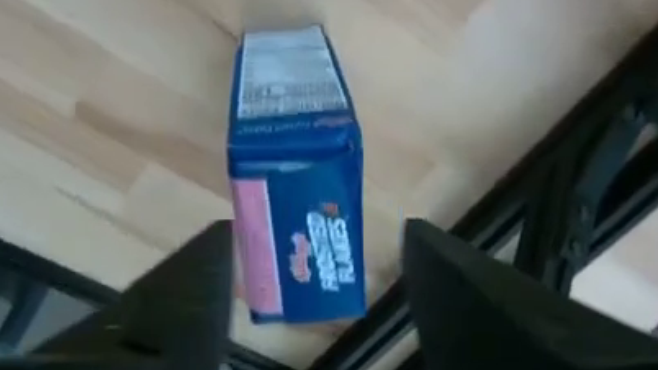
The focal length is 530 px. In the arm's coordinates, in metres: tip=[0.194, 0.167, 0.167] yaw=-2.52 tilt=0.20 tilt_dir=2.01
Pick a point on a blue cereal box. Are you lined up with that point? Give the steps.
Blue cereal box: pixel (293, 141)
Going straight down, the gripper lands at: (325, 111)
Offset right in the picture ≈ -0.009 m
Offset up in the picture ≈ -0.006 m
Picture right, in the arm's axes = (cos(yaw), sin(yaw)) = (cos(-2.52), sin(-2.52)) = (-0.813, -0.582)
Picture up, in the arm's axes = (-sin(yaw), cos(yaw)) = (0.582, -0.813)
Move = offset right · picture right + offset up · picture up = -0.009 · (-0.813, -0.582) + (-0.006) · (0.582, -0.813) = (0.004, 0.010) m
New position = tip + move = (0.194, 0.167) + (0.004, 0.010) = (0.198, 0.177) m
Distance to move = √(0.004² + 0.010²) = 0.011 m
Lined up (within 0.02 m)? 0.011 < 0.02, so yes
